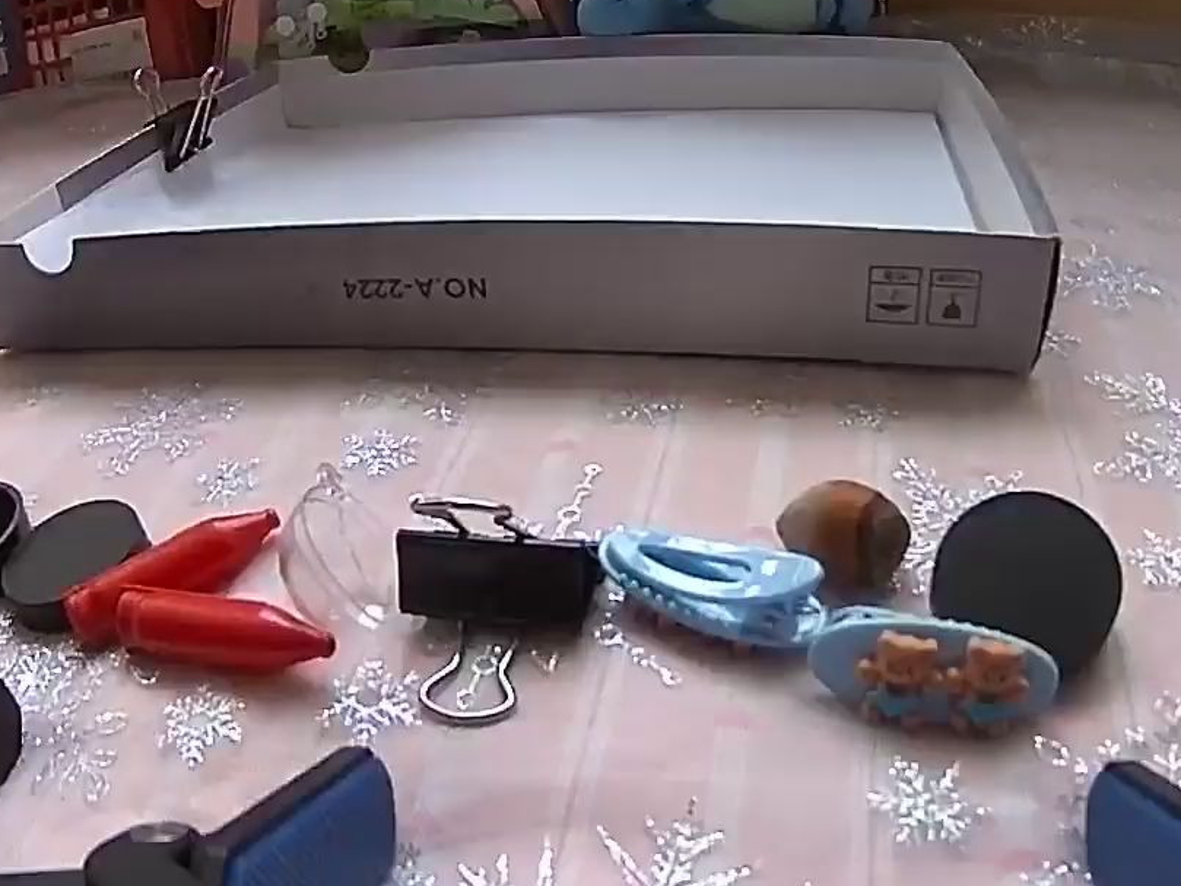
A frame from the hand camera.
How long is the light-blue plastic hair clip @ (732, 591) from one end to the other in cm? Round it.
4
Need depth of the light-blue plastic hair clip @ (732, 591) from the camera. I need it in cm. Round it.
18
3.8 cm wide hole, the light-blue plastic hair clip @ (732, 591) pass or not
Yes
